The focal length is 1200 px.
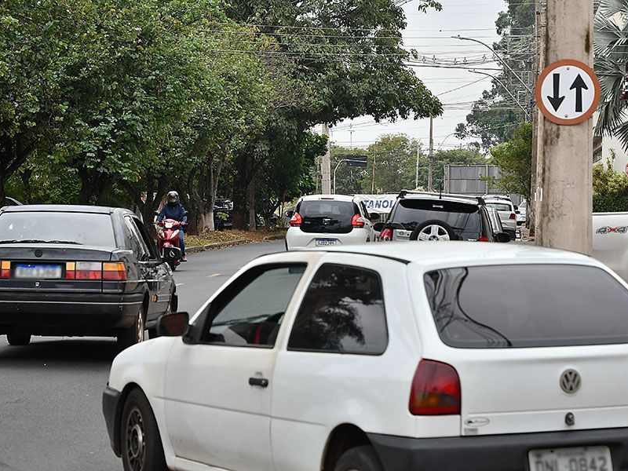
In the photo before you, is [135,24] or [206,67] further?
[206,67]

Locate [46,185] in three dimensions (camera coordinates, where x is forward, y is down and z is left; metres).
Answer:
(43.26, -1.80, 9.63)

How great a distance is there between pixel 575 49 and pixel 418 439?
6757 mm

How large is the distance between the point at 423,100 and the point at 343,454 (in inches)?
2026

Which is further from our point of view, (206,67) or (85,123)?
(206,67)

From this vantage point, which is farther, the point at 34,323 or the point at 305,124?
the point at 305,124

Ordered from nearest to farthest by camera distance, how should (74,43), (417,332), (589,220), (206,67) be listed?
(417,332), (589,220), (74,43), (206,67)

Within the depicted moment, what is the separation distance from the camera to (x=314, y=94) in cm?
5338

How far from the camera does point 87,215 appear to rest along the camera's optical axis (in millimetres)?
12557

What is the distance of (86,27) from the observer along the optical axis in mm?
28449

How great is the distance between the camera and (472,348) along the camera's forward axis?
503 centimetres

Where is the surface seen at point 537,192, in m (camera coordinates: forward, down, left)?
(34.84, -1.25, -6.51)

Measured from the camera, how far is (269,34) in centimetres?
5409

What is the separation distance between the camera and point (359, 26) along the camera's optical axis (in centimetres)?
5536

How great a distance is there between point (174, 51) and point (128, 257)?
1985cm

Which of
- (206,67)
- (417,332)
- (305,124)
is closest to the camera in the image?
(417,332)

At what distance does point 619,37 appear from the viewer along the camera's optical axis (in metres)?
43.1

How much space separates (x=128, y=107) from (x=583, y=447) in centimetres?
2706

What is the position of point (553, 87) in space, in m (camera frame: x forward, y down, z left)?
(10.70, -1.32, -2.15)

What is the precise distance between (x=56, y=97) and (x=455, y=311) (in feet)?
83.3

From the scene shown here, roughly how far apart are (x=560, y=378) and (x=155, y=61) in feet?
87.8

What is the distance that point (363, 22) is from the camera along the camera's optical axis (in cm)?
5517

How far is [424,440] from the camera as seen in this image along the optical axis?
4863 mm
